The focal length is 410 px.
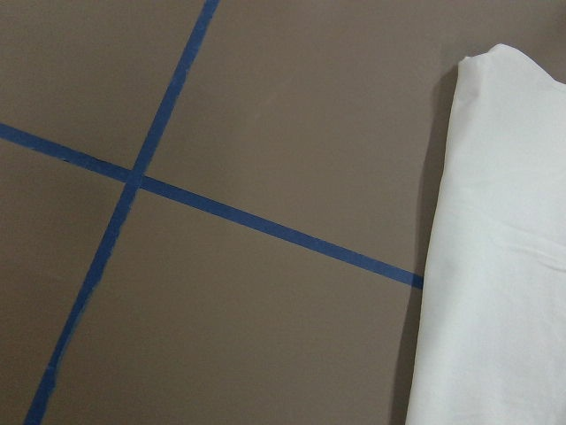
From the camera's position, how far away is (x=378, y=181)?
331 millimetres

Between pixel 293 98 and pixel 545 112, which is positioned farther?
pixel 545 112

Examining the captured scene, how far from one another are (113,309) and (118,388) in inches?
2.00

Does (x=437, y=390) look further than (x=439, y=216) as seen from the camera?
No

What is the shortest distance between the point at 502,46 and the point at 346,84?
0.461 ft

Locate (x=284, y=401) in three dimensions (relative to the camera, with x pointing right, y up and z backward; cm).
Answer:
(0.1, -13.1, -28.8)

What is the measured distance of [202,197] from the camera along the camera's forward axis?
0.299m

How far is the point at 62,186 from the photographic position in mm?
281

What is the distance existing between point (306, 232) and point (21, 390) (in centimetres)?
21.4

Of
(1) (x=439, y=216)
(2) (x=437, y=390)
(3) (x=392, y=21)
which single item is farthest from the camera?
(3) (x=392, y=21)

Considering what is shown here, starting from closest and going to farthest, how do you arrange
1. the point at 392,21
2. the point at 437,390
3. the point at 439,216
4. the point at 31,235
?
the point at 31,235, the point at 437,390, the point at 439,216, the point at 392,21

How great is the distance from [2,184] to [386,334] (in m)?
0.291

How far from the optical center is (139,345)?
0.903 ft

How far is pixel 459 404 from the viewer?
309 millimetres

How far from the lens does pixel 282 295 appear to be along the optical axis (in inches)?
11.80

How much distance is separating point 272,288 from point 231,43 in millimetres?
192

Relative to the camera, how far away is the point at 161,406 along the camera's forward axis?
0.272 meters

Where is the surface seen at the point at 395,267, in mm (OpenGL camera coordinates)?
(88, -41, -321)

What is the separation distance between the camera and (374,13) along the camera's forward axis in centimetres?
35.7

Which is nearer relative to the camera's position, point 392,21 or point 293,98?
point 293,98

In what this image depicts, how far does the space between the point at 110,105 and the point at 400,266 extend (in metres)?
0.249

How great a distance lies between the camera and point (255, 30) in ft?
1.084

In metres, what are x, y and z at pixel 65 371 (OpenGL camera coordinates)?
(-0.141, -0.101, -0.264)
